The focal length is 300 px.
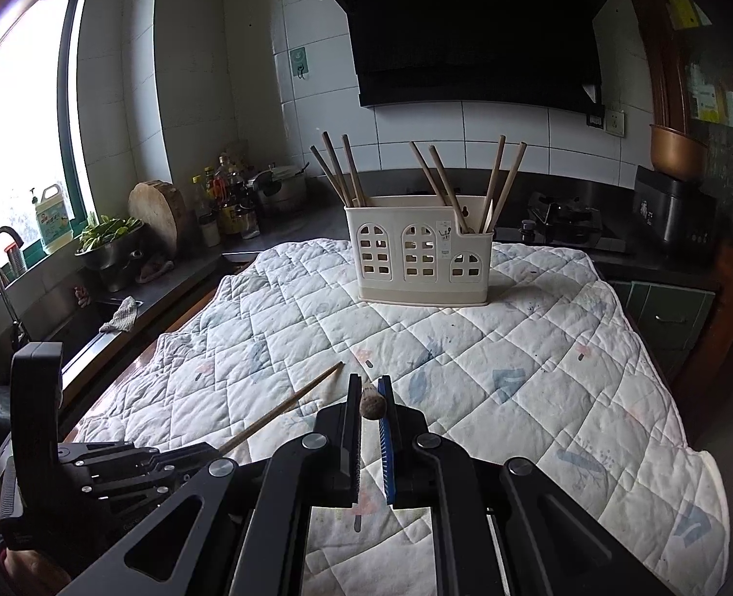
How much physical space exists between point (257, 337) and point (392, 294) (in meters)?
0.204

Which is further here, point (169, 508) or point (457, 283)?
point (457, 283)

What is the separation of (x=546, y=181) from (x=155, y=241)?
1.419 metres

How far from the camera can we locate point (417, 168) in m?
1.067

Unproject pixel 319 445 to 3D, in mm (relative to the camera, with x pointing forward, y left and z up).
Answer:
(74, 13, -40)

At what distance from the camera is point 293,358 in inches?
13.95

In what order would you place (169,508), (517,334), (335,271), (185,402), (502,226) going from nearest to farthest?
(169,508) → (185,402) → (517,334) → (335,271) → (502,226)

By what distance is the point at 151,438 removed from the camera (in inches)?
9.76

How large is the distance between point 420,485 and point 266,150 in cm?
140.8

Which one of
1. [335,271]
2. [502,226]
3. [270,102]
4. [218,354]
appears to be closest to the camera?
[218,354]

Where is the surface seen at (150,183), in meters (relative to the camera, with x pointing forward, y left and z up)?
(0.735, 0.704, 0.382)

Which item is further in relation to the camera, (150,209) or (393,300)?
(150,209)

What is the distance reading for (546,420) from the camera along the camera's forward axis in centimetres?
22.8

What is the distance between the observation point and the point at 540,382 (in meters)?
0.268

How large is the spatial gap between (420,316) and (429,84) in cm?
88.9

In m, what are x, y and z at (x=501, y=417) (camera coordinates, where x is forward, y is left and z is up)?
(0.243, -0.127, -0.111)

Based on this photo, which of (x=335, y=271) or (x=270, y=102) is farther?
(x=270, y=102)

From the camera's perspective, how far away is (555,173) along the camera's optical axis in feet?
2.958

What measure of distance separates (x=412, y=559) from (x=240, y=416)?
22.1 centimetres

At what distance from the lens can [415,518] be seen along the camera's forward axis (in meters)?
0.176

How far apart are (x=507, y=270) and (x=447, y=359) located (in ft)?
0.833

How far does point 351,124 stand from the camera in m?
1.040

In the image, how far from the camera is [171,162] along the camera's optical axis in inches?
33.43
